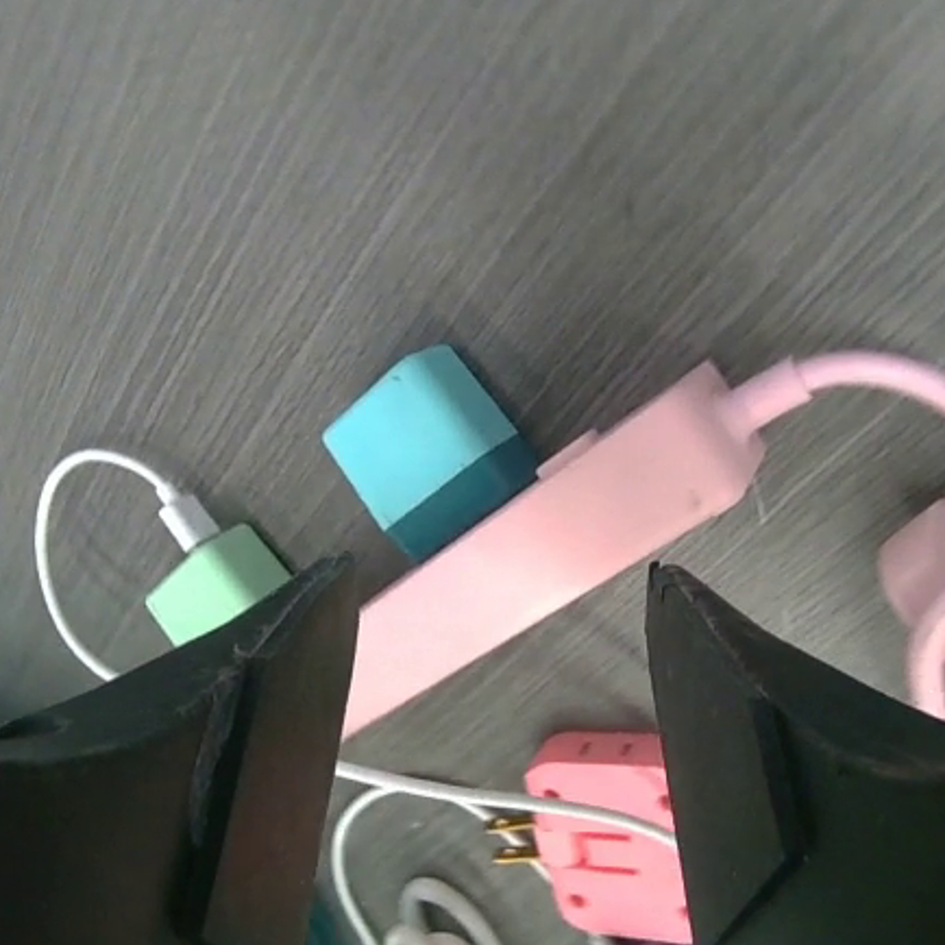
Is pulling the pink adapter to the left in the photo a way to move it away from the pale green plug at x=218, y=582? no
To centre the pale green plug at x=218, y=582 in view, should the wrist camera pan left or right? left
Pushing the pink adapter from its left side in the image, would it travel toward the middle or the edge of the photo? the edge
